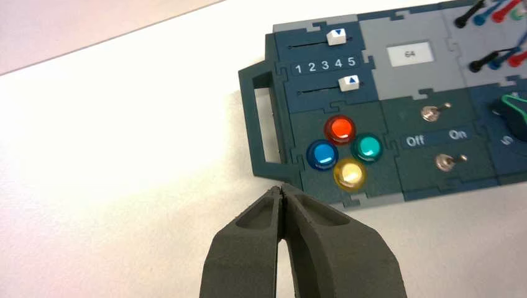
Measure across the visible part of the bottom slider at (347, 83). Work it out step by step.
Physical size ≈ 2.1 cm
Edges: (338, 85), (359, 81)
Size in pixels = √((359 - 338)² + (85 - 81)²) = 21 px
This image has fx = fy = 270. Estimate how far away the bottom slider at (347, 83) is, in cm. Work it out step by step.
Distance from the camera = focal length × physical size / size in pixels = 270 × 2.1 / 21 = 27.0 cm
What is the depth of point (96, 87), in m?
0.393
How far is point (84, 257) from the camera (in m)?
0.341
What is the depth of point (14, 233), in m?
0.349
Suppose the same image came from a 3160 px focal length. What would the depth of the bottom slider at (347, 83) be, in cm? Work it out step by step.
Distance from the camera = focal length × physical size / size in pixels = 3160 × 2.1 / 21 = 316.0 cm
